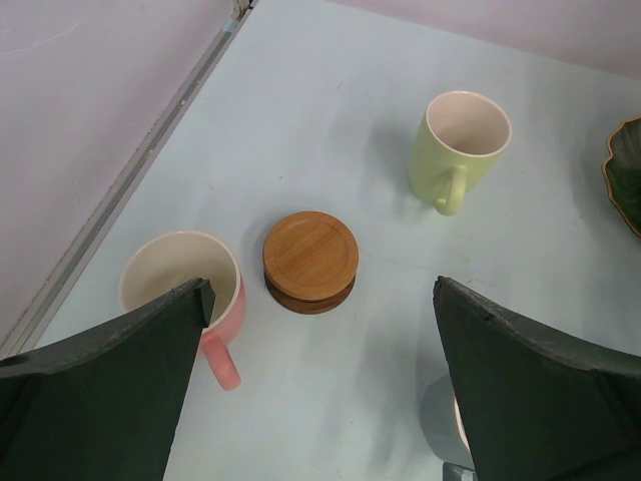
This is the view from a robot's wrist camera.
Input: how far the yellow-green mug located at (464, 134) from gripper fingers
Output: 326 millimetres.
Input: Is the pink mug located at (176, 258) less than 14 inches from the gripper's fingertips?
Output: Yes.
